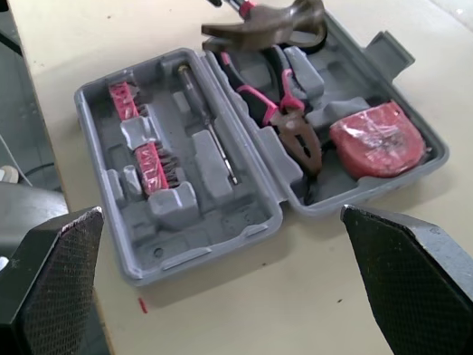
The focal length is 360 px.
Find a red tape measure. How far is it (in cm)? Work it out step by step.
Pixel: (376, 140)
Edges: (340, 160), (414, 127)
Apparent span = sqrt((414 - 340)^2 + (160 - 127)^2) = 81 px
Actual span: about 5.9 cm
Distance from the camera = focal length * actual span / apparent span = 360 * 5.9 / 81 = 26.2 cm
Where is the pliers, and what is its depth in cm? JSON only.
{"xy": [282, 110], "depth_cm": 29.5}
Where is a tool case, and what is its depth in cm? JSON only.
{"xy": [174, 263], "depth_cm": 23.6}
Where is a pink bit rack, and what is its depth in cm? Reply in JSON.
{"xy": [142, 149], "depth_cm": 29.0}
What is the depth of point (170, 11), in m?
0.394
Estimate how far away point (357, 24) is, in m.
0.346
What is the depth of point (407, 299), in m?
0.073
